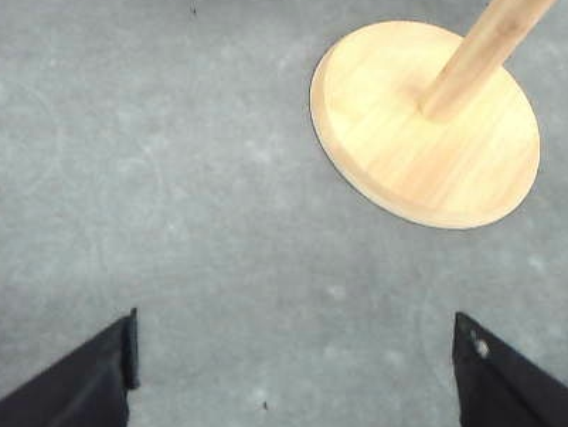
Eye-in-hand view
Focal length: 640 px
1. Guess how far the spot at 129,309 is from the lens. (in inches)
Roughly 12.3 in.
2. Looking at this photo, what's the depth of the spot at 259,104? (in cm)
I'd say 38.7 cm.
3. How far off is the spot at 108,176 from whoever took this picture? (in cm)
Maybe 34.1 cm.
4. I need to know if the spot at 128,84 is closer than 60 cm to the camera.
Yes
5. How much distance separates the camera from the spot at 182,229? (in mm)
Looks like 338 mm.
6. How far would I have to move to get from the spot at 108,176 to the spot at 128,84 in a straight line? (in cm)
approx 6.3 cm
